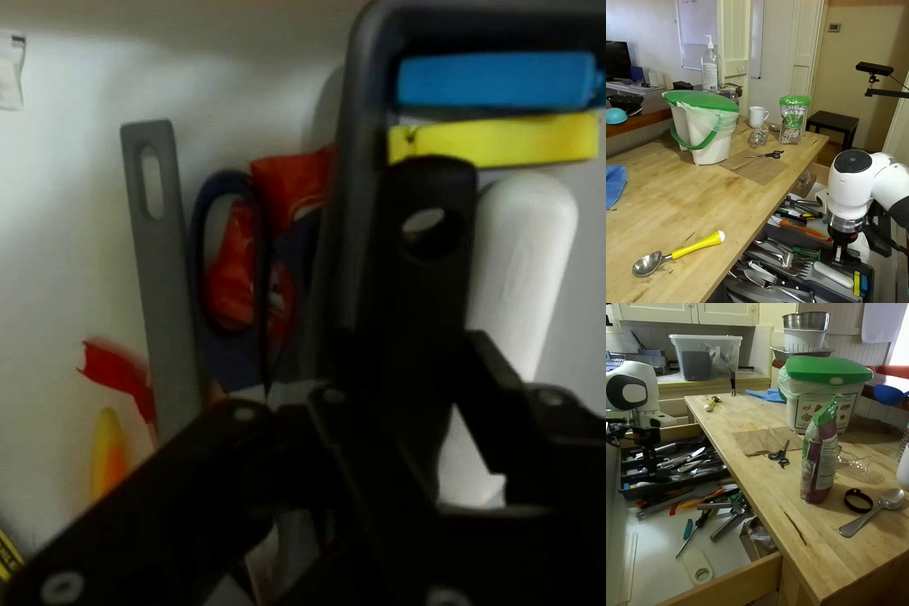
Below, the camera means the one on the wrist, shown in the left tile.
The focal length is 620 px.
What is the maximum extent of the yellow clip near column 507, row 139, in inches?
Roughly 2.4in.
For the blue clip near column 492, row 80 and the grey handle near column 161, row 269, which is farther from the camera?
I'd go with the grey handle.
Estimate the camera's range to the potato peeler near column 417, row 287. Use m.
Looks like 0.152m.
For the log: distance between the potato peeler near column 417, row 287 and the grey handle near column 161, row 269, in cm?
I'd say 10.9cm.
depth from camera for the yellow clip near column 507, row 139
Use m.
I'd estimate 0.184m.
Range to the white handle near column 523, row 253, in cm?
18.5cm.
